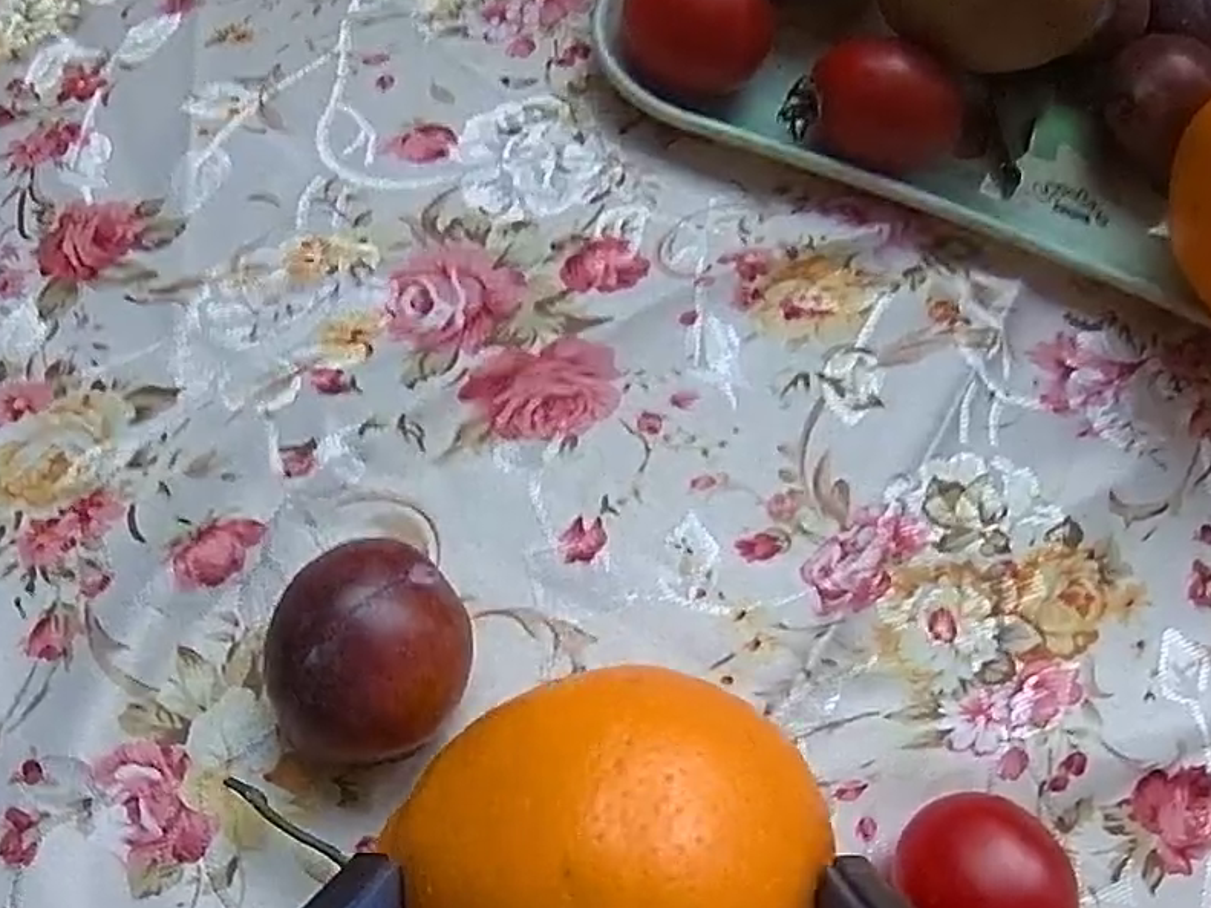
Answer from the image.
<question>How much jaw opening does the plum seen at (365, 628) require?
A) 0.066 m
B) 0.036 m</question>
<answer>B) 0.036 m</answer>
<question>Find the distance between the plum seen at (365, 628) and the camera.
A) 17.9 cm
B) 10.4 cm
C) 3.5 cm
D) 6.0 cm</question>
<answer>A) 17.9 cm</answer>
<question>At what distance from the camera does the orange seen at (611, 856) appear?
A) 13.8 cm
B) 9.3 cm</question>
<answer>A) 13.8 cm</answer>
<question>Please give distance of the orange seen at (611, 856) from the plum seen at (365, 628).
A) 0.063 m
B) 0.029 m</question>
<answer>A) 0.063 m</answer>
